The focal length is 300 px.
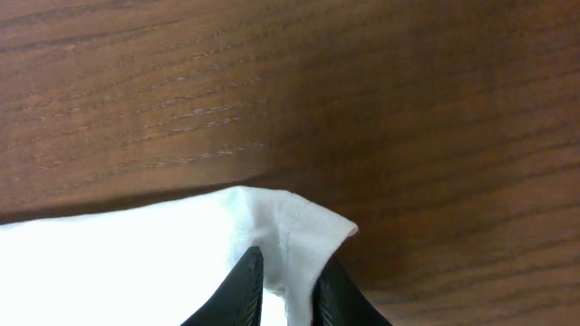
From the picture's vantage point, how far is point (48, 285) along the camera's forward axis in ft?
0.386

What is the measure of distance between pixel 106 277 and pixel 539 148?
0.509ft

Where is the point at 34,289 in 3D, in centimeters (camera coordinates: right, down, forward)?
(-10.3, 5.2, 11.8)

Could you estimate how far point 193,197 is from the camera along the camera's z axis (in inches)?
4.07

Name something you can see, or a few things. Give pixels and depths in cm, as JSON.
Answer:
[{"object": "white T-shirt", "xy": [137, 263], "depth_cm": 11.0}]

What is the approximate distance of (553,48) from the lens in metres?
0.084

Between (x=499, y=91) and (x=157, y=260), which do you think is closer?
(x=499, y=91)

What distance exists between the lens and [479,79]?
87mm

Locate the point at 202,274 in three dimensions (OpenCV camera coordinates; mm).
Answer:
(-31, 41, 107)

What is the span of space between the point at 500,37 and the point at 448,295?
0.081m

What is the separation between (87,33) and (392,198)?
0.404 feet

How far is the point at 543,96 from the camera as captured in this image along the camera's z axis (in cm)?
8.5

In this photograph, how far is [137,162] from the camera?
4.24 inches

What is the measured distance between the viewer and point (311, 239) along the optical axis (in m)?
0.095

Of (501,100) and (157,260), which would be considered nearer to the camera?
(501,100)

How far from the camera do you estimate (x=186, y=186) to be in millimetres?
105

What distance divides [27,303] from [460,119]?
0.578ft
